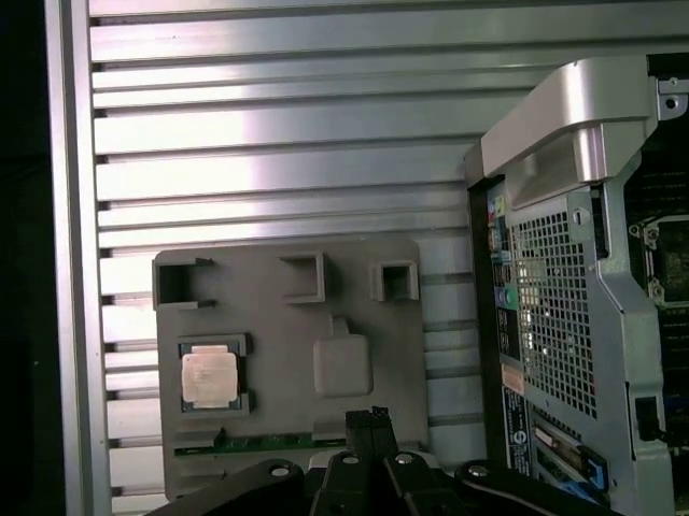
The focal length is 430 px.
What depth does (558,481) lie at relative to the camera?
0.300m

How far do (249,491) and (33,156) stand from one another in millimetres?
1415

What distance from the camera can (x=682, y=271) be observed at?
344mm

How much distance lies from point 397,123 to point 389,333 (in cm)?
17.9

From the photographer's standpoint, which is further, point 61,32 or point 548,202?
point 61,32

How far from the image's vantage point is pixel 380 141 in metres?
0.365

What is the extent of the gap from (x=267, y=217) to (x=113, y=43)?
20.2 cm

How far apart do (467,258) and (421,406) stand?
0.130 metres

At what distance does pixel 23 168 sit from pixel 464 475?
1.452 metres

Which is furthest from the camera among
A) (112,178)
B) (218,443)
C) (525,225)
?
(112,178)

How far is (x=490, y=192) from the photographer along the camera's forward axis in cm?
33.8

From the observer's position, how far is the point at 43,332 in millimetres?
1172

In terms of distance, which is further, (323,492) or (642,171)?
(642,171)

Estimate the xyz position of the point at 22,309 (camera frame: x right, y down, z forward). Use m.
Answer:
(-0.890, 0.130, 1.174)

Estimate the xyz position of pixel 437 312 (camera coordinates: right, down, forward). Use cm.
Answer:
(8.1, 4.2, 36.2)

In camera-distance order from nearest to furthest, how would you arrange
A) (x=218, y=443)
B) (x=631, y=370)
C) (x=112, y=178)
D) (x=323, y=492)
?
(x=323, y=492) < (x=631, y=370) < (x=218, y=443) < (x=112, y=178)

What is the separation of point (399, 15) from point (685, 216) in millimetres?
292

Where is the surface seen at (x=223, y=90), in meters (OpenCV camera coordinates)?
(-0.102, -0.147, 0.364)

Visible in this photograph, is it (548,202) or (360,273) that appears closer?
(548,202)

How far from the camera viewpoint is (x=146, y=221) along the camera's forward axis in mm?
360

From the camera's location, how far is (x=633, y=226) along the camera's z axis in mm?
345

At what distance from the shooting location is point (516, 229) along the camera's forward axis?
29.7 cm

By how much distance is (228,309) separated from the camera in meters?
0.352
